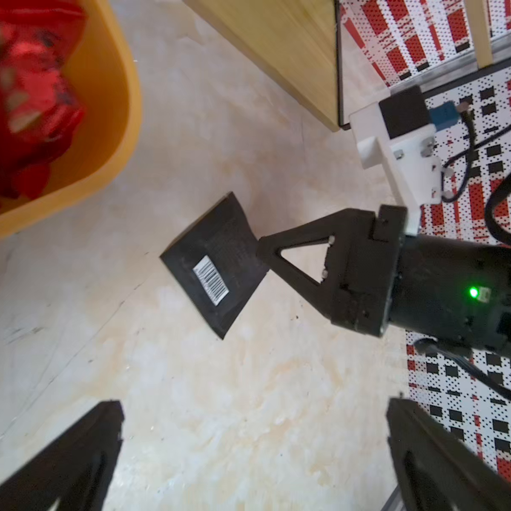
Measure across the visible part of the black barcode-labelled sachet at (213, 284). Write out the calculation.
Physical size ≈ 3.5 cm
Edge pixels: (199, 261), (222, 299)
Apparent size = sqrt((222 - 199)^2 + (299 - 261)^2) = 44 px
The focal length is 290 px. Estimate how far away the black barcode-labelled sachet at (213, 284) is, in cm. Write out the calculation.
Depth = focal length * physical size / apparent size = 290 * 3.5 / 44 = 23.1 cm
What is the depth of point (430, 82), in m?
0.617
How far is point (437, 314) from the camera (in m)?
0.156
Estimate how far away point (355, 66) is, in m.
0.489
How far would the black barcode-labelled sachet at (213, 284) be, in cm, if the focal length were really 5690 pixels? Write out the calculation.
Depth = focal length * physical size / apparent size = 5690 * 3.5 / 44 = 452.6 cm
